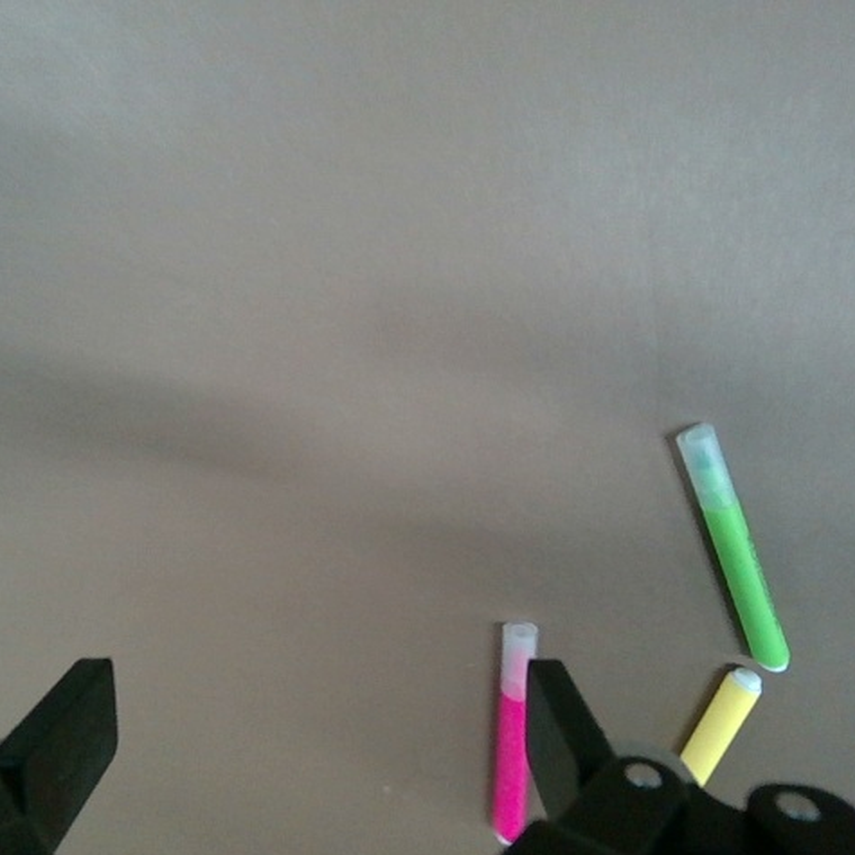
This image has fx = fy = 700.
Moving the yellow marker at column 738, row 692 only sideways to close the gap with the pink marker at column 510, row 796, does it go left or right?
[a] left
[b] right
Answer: [a] left
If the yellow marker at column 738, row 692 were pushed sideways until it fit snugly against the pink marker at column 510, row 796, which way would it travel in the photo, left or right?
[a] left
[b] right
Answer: [a] left
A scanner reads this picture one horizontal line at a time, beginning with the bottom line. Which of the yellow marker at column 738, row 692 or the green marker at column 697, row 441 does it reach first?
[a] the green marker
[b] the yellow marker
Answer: [b] the yellow marker
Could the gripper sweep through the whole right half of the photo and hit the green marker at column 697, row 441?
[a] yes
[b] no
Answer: [a] yes
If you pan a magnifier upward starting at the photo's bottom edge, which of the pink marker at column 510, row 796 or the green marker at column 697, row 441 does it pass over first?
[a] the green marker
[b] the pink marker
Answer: [b] the pink marker
